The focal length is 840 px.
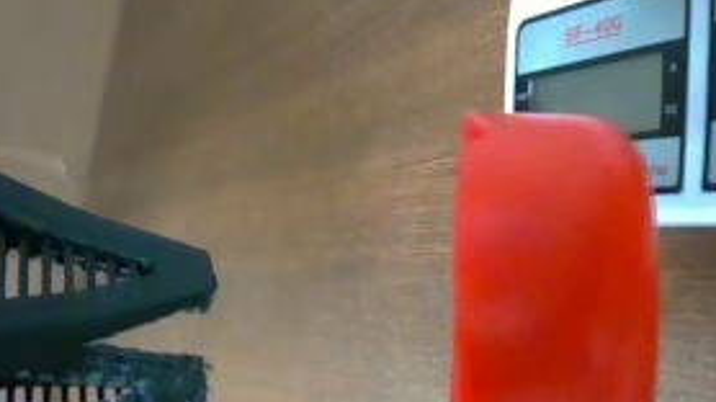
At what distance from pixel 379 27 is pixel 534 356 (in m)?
0.318

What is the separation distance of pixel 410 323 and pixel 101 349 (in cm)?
11.8

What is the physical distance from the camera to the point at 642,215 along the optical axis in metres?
0.098

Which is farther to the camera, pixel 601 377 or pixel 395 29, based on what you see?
pixel 395 29

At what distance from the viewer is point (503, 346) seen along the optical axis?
92 millimetres

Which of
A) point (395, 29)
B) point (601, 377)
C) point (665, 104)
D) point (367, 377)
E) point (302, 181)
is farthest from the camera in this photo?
point (302, 181)

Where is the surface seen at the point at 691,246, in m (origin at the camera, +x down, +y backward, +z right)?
(0.012, -0.208, 0.087)

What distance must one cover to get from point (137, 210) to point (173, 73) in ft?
0.380

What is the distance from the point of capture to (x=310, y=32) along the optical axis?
18.38 inches

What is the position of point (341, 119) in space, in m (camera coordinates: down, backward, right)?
(-0.039, -0.408, -0.006)

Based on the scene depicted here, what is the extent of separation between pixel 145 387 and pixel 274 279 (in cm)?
20.2

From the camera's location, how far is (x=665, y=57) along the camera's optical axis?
0.205m

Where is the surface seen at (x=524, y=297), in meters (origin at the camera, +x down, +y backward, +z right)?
(0.011, -0.093, 0.019)

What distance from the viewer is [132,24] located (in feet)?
2.909

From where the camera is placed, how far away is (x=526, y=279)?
9.3 centimetres

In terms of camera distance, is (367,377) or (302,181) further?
(302,181)

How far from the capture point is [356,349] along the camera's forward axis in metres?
0.351

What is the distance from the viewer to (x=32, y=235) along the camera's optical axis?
210 mm

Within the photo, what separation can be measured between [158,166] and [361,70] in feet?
1.072

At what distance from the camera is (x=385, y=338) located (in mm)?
334

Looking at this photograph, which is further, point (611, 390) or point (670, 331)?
point (670, 331)

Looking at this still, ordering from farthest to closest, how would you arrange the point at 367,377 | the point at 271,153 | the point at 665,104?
1. the point at 271,153
2. the point at 367,377
3. the point at 665,104

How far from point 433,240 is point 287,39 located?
0.221 m
